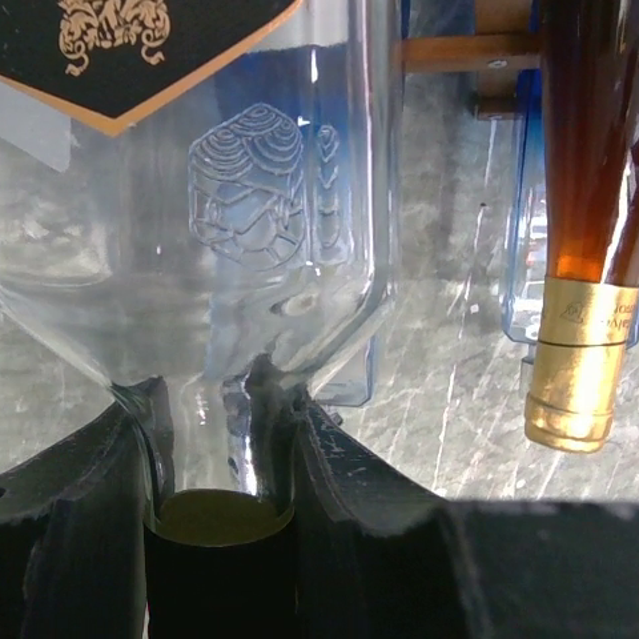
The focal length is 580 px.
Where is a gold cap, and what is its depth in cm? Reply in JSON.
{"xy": [586, 309], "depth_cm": 19.5}
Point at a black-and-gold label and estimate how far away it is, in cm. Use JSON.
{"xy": [104, 56], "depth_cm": 11.2}
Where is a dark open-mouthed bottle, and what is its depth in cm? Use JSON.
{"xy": [638, 53], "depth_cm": 17.3}
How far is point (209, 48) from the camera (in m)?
0.112
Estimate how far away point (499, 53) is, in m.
0.229
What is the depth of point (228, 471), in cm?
11.8
